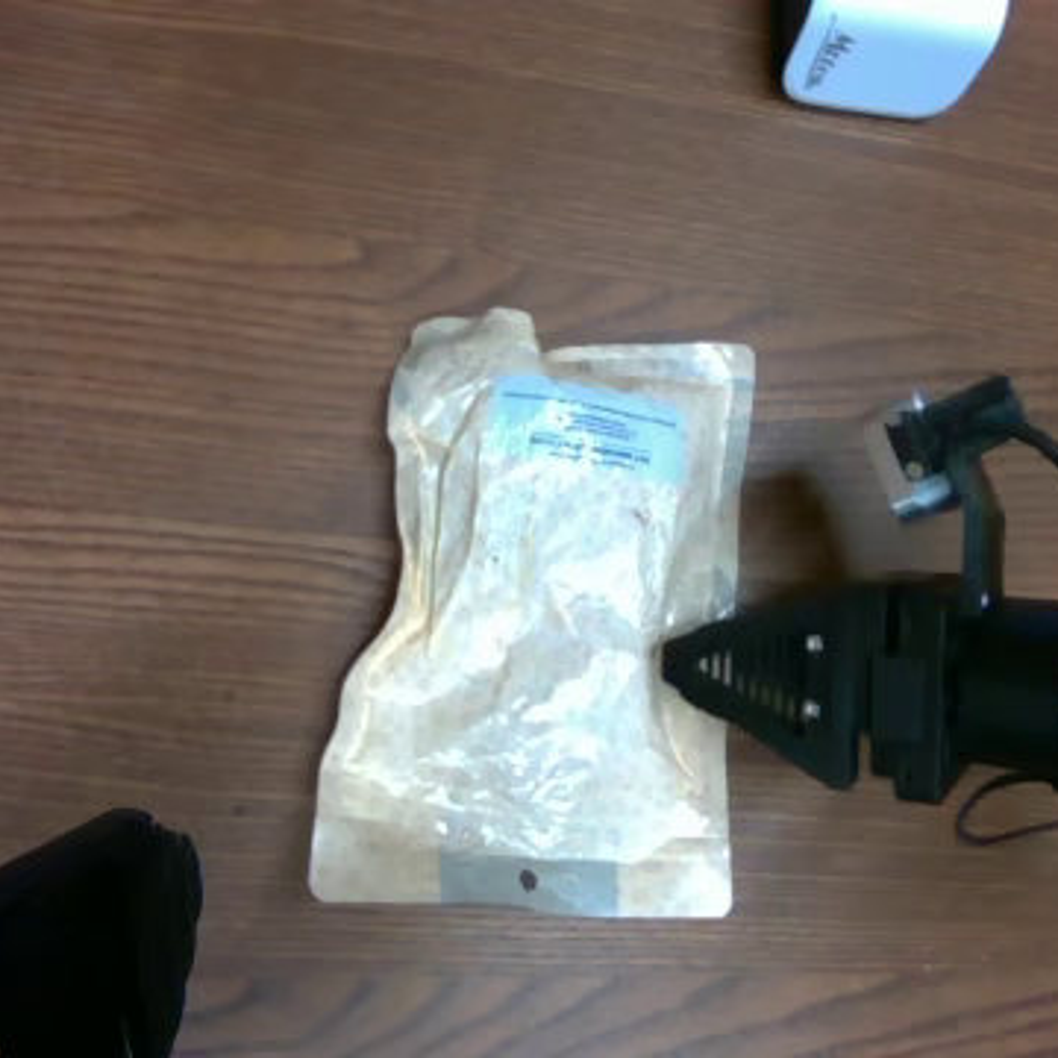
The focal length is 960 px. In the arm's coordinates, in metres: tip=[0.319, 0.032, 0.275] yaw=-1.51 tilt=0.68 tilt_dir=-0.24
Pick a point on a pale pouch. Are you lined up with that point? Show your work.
Pale pouch: at (521, 789)
Going straight down, the gripper lands at: (461, 753)
Error right in the picture: about 0.022 m
Error up in the picture: about -0.012 m
Picture right, in the arm's axes = (cos(yaw), sin(yaw)) = (cos(-1.51), sin(-1.51)) = (0.061, -0.998)
Picture up, in the arm's axes = (-sin(yaw), cos(yaw)) = (0.998, 0.061)
Move = error right * picture right + error up * picture up = 0.022 * (0.061, -0.998) + (-0.012) * (0.998, 0.061) = (-0.011, -0.023) m
Target = tip + move = (0.319, 0.032) + (-0.011, -0.023) = (0.308, 0.009) m
Distance to move = sqrt((-0.011)^2 + (-0.023)^2) = 0.025 m
Lined up (within 0.02 m)? 0.025 >= 0.02, so no
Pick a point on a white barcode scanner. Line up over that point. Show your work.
White barcode scanner: at (880, 57)
Going straight down, the gripper lands at: (461, 753)
Error right in the picture: about 0.166 m
Error up in the picture: about 0.298 m
Picture right, in the arm's axes = (cos(yaw), sin(yaw)) = (cos(-1.51), sin(-1.51)) = (0.061, -0.998)
Picture up, in the arm's axes = (-sin(yaw), cos(yaw)) = (0.998, 0.061)
Move = error right * picture right + error up * picture up = 0.166 * (0.061, -0.998) + 0.298 * (0.998, 0.061) = (0.308, -0.147) m
Target = tip + move = (0.319, 0.032) + (0.308, -0.147) = (0.627, -0.115) m
Distance to move = sqrt(0.308^2 + (-0.147)^2) = 0.341 m
Lined up before the move (within 0.02 m)? 0.341 >= 0.02, so no
